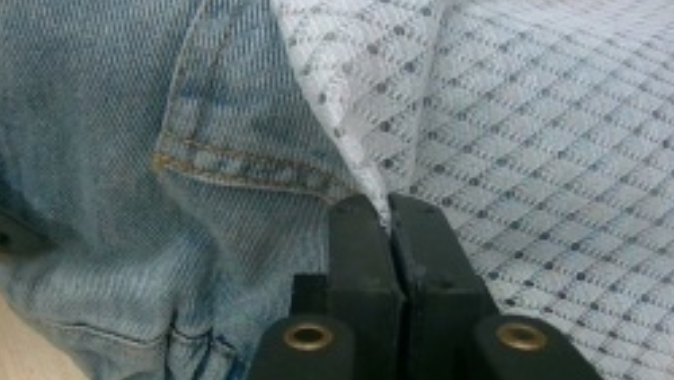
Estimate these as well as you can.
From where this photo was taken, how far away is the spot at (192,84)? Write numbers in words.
thirteen centimetres
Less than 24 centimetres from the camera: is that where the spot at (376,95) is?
yes
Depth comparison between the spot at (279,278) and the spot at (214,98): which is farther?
the spot at (279,278)
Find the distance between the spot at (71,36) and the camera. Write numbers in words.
fourteen centimetres
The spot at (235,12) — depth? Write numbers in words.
twelve centimetres
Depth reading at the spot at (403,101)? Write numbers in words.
twelve centimetres
